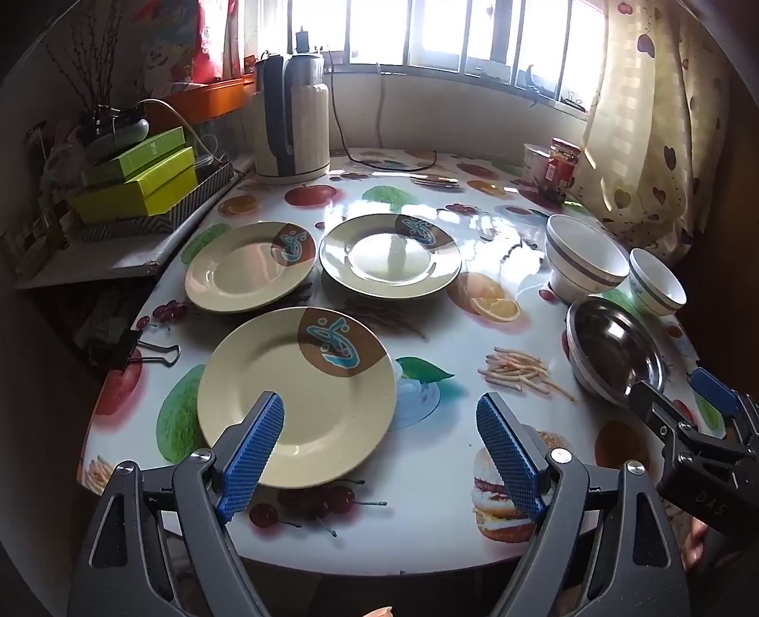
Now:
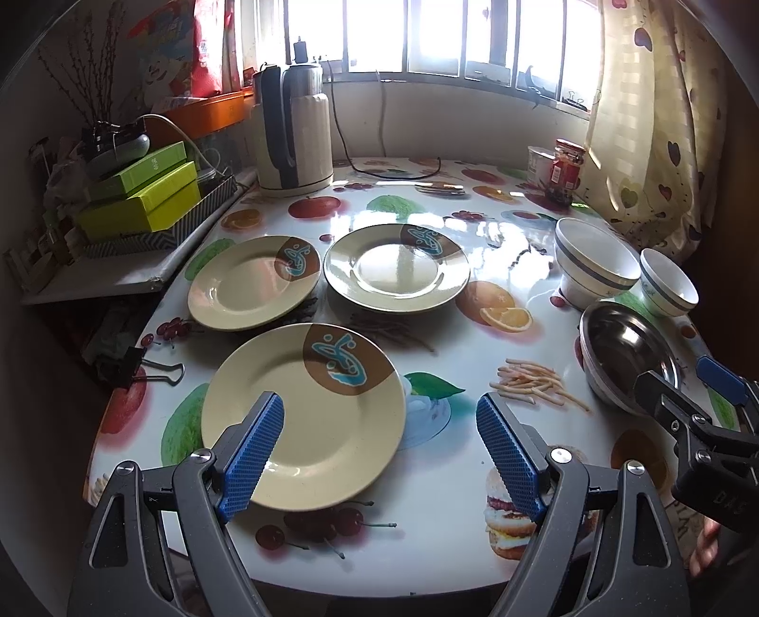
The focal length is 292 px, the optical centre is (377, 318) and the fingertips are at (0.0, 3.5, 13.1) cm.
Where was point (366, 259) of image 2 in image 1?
[361, 247]
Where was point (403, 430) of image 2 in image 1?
[394, 412]
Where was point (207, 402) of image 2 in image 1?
[203, 383]
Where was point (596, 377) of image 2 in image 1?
[581, 368]
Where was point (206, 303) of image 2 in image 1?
[202, 286]
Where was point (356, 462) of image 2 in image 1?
[348, 441]
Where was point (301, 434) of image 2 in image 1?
[295, 413]
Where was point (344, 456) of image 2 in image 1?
[337, 435]
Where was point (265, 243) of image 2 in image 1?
[261, 229]
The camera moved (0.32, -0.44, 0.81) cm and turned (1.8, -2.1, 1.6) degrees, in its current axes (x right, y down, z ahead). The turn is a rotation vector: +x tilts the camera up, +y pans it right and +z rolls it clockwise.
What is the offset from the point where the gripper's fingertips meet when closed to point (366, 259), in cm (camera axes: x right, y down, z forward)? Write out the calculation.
In image 1: (361, 247)
Lens distortion: small
With the camera's turn undone = (361, 247) rotated by (-1.8, 2.1, -1.6) degrees = (370, 257)
Shift in x = 370 - 366 = 4 px, too small to triangulate
Estimated depth ≈ 30.9 cm
Right of the camera = (x - centre x) · depth / focal length = (366 - 377) · 30.9 / 292 = -1.2 cm
Down from the camera = (y - centre y) · depth / focal length = (259 - 318) · 30.9 / 292 = -6.2 cm
From the fingertips = (right, down, depth) - fingertips = (-1.2, -6.2, 30.9) - (0.0, 3.5, 13.1) = (-1.2, -9.7, 17.8) cm
Is that point where the fingertips would close? no
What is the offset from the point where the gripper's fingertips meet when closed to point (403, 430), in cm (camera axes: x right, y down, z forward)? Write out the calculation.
In image 1: (394, 412)
Lens distortion: small
With the camera's turn undone = (394, 412) rotated by (-1.8, 2.1, -1.6) degrees = (408, 422)
Shift in y = 422 - 430 = -8 px, too small to triangulate
Estimated depth ≈ 17.7 cm
Right of the camera ≈ 1.7 cm
Down from the camera ≈ 7.2 cm
From the fingertips = (right, down, depth) - fingertips = (1.7, 7.2, 17.7) - (0.0, 3.5, 13.1) = (1.7, 3.7, 4.6) cm
Is that point where the fingertips would close? no
